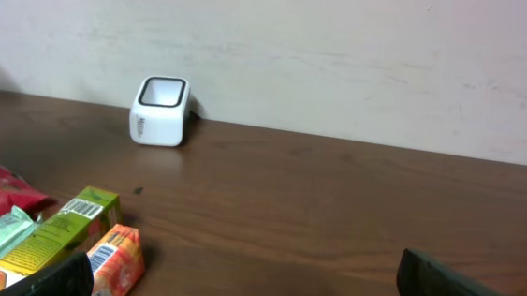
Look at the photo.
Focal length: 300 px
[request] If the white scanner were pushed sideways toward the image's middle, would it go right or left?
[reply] right
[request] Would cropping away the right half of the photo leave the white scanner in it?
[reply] yes
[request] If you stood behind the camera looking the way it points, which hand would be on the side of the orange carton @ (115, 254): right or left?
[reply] left
